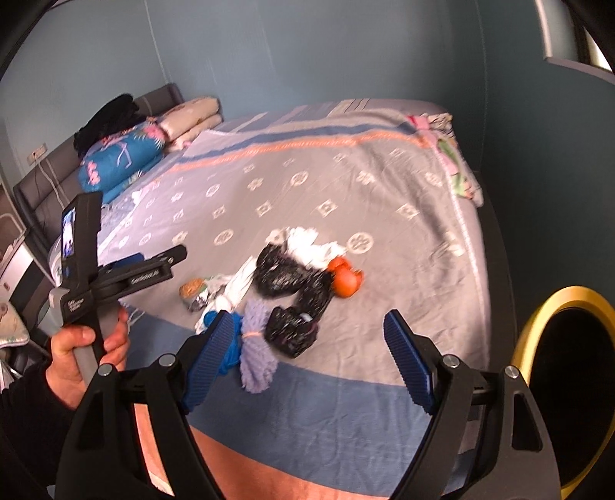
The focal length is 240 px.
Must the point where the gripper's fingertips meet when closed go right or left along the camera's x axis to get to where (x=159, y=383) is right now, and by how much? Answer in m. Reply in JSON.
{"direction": "left", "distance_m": 0.054}

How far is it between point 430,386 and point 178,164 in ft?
3.780

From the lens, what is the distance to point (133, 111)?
43.20 inches

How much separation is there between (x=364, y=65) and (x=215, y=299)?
5.180 ft

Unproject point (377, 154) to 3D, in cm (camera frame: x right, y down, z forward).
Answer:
(17.3, -23.9, 54.5)

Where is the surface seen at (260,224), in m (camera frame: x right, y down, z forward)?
(-0.104, -0.054, 0.494)

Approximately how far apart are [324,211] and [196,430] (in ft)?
1.425

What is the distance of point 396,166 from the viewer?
0.487 meters

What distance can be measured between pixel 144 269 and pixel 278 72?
178.4 cm

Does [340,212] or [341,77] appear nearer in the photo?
[340,212]

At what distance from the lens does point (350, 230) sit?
416 millimetres

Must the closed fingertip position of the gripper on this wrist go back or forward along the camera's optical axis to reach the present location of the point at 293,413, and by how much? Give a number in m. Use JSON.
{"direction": "forward", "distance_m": 0.085}

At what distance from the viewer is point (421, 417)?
0.581ft

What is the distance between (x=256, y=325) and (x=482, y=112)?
1.691m

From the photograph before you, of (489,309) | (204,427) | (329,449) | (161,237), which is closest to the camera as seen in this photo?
(329,449)

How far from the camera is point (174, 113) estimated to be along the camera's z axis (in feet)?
4.477

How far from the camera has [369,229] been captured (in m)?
0.404

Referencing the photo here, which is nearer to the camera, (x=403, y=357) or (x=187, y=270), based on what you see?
(x=403, y=357)

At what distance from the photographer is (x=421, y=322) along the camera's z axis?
0.259m

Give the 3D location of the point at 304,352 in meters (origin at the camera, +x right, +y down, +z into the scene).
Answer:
(-0.006, 0.126, 0.272)

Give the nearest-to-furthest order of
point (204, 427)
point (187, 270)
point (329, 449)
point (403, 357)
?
point (403, 357) → point (329, 449) → point (204, 427) → point (187, 270)

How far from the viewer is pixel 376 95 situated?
1275mm

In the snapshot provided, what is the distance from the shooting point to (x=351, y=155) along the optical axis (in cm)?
58.4

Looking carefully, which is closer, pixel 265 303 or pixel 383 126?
pixel 265 303

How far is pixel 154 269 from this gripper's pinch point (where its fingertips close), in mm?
157

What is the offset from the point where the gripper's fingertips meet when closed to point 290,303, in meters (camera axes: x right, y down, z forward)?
(-0.028, 0.041, 0.204)

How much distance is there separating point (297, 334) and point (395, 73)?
158.0cm
